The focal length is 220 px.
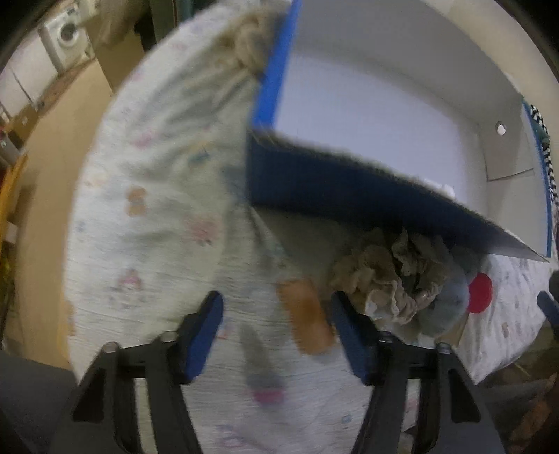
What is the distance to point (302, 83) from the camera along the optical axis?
172 mm

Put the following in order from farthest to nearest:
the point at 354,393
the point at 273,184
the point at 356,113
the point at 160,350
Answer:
the point at 356,113 > the point at 354,393 > the point at 273,184 > the point at 160,350

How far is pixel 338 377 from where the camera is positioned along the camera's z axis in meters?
0.128

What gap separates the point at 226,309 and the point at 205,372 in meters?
0.047

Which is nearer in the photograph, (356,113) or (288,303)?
(288,303)

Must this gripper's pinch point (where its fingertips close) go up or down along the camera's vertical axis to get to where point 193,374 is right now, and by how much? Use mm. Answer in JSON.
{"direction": "down", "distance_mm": 18}

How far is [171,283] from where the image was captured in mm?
133

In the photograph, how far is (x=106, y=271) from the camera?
0.120 meters

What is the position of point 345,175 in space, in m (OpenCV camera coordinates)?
(0.021, -0.019, 0.062)

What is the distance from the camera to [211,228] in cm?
14.6

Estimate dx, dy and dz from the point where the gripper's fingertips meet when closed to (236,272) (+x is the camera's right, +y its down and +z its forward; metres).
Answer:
(-0.027, -0.012, 0.010)

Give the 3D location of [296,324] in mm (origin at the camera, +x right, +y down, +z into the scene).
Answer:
(13, 58, 136)

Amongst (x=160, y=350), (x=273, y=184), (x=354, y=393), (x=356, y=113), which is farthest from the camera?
(x=356, y=113)

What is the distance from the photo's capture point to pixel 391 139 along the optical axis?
0.178 metres

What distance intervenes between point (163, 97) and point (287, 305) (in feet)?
0.766

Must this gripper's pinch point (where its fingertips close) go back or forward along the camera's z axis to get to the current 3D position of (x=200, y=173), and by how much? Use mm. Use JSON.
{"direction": "forward", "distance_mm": 24}

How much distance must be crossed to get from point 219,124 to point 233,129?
0.016 m

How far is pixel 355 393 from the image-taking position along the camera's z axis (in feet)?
0.412

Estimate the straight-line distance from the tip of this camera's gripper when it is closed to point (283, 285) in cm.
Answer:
1.4

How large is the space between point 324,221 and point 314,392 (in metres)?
0.128

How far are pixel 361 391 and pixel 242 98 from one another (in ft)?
0.935

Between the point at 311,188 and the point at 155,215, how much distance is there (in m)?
0.118

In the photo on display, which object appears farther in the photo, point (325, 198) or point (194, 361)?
point (325, 198)

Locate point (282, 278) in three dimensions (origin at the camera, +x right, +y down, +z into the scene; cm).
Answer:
(0.4, 2.8, 14.4)

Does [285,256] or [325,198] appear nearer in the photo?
[325,198]

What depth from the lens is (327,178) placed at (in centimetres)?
6.9

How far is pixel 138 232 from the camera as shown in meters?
0.136
